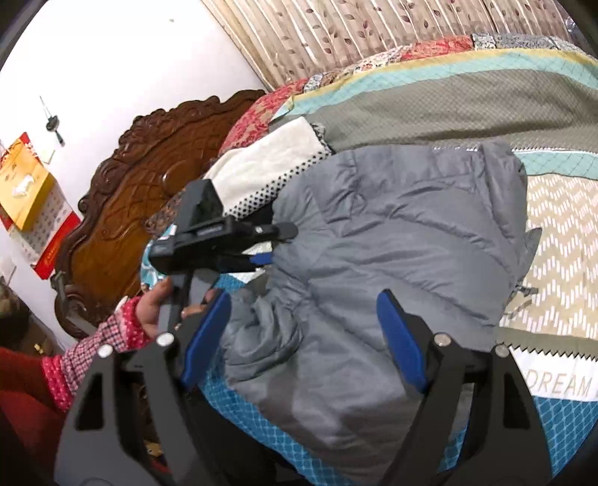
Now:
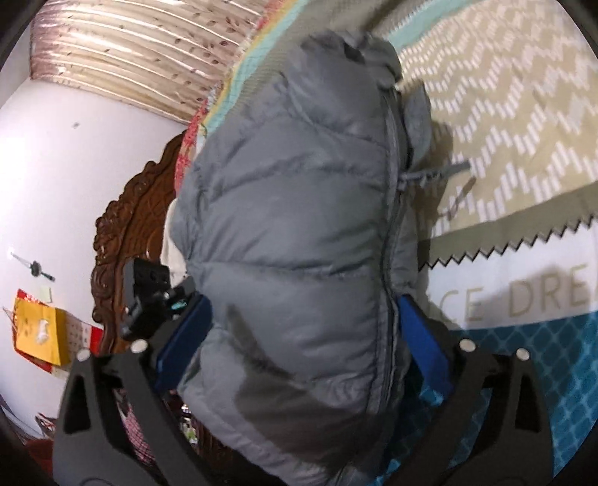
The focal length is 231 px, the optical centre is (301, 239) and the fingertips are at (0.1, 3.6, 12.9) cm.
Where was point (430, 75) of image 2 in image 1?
[532, 215]
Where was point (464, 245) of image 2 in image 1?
[513, 339]
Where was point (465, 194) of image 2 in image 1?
[523, 309]
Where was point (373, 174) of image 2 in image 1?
[511, 275]
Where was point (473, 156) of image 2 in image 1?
[537, 291]
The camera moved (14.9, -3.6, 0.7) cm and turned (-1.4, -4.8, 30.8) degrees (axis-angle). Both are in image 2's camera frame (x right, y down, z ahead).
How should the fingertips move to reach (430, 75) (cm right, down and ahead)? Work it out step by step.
Same point in image 1: (532, 215)
Lens distortion: too large to triangulate
Depth ~ 16.3 cm
Right of the camera ~ 13.2 cm
Down from the camera ~ -16.7 cm
Offset = (right, down, depth) - fingertips = (13.2, -16.7, 16.3) - (0.1, 3.6, 12.9) = (13.1, -20.3, 3.4) cm
Would closing now pinch that exact spot? no
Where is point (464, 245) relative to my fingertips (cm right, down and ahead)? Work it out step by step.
Same point in image 1: (513, 339)
Lens distortion: too large to triangulate
Depth ~ 11.4 cm
Right of the camera ~ 9.9 cm
Down from the camera ~ 0.4 cm
Offset = (right, down, depth) - fingertips = (9.9, 0.4, 11.4) - (0.1, 3.6, 12.9) = (9.8, -3.2, -1.5) cm
Would closing now pinch that exact spot? no
